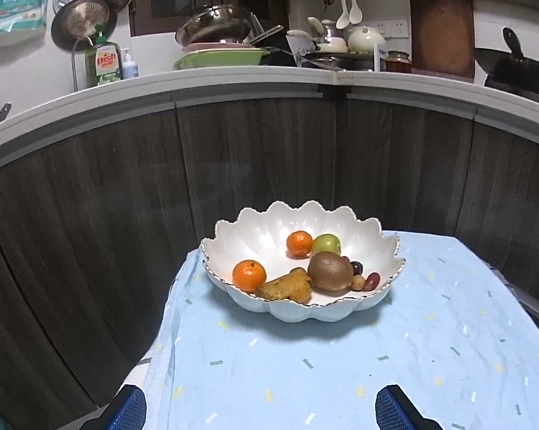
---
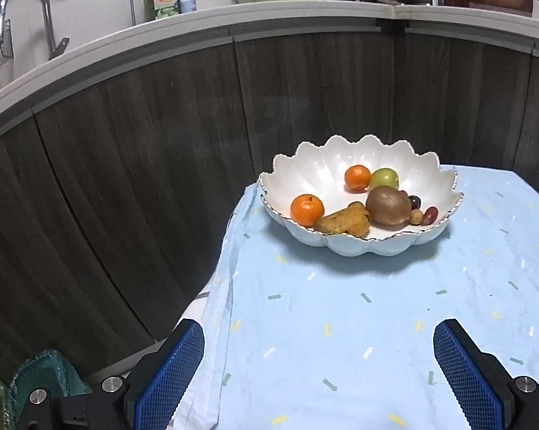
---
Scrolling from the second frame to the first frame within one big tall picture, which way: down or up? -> up
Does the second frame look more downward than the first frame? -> yes
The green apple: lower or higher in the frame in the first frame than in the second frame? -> lower
